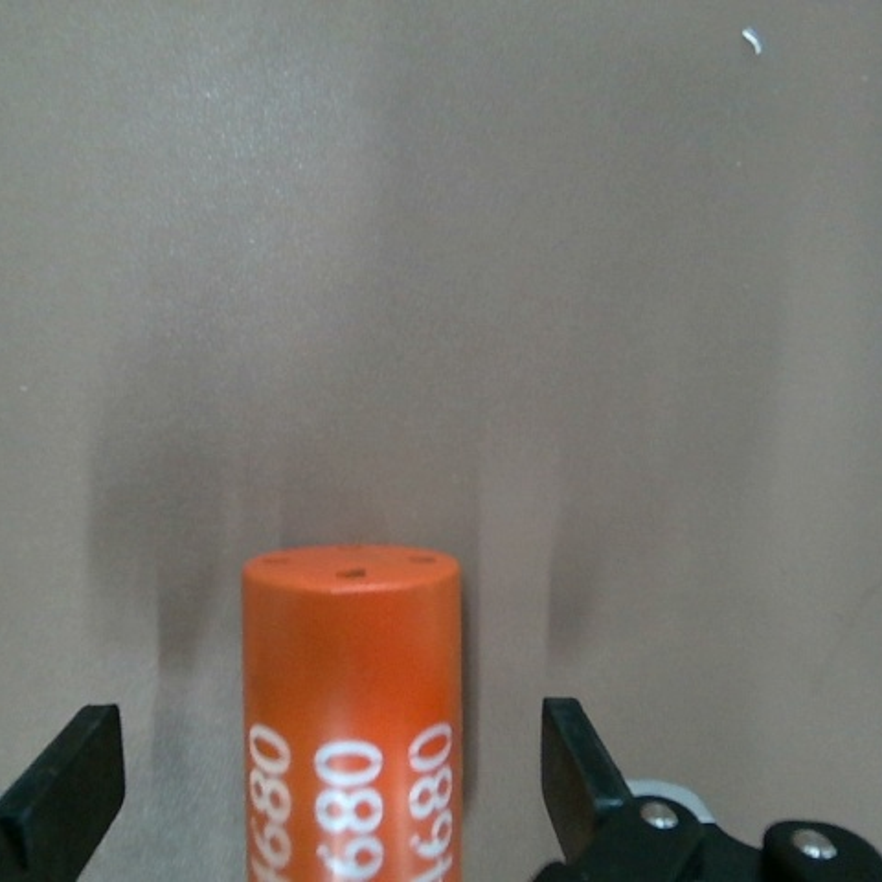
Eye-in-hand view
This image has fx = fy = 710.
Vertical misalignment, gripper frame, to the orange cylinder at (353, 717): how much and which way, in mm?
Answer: Just 16 millimetres up.
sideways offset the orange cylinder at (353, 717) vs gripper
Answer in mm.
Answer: My estimate is 5 millimetres to the right.
